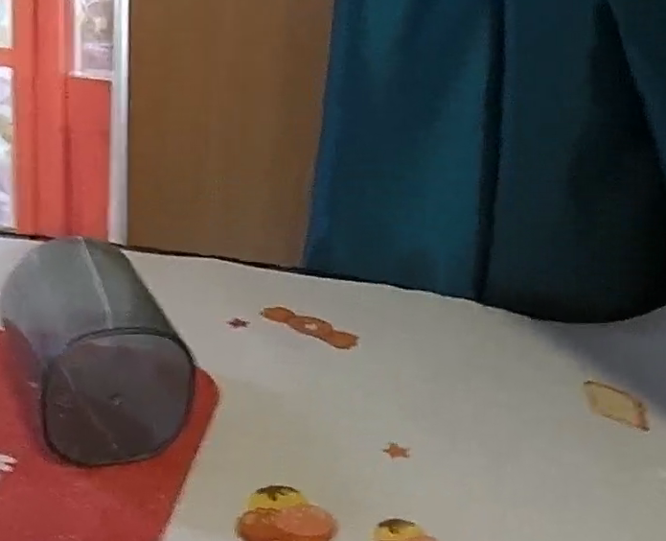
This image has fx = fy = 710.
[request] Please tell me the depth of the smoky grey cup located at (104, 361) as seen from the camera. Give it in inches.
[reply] about 9.9 inches
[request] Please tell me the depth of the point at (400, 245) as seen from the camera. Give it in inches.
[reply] about 20.3 inches
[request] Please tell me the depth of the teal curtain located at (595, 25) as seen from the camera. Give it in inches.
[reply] about 15.2 inches
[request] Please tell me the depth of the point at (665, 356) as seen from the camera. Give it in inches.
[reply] about 18.0 inches
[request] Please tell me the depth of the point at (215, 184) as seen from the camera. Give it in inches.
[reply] about 25.0 inches
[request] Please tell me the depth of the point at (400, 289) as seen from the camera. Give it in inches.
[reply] about 20.2 inches
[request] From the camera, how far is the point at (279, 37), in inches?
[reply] about 21.2 inches
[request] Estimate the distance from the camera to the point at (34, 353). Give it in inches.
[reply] about 10.1 inches
